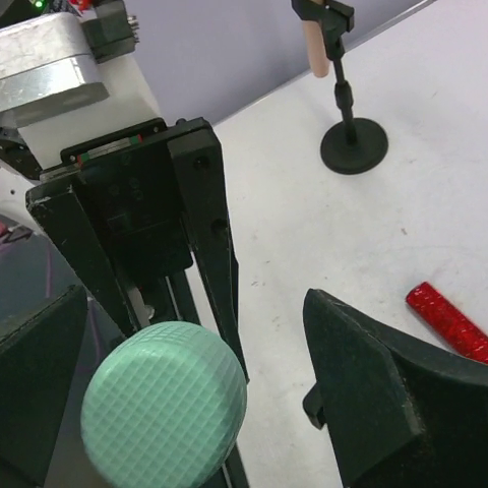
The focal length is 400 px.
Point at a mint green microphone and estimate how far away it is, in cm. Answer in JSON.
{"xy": [163, 411], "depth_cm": 9.4}
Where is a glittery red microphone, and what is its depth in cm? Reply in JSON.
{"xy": [445, 319], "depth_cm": 49.2}
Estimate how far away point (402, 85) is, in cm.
69.7
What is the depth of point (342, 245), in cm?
62.2
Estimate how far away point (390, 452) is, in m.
0.082
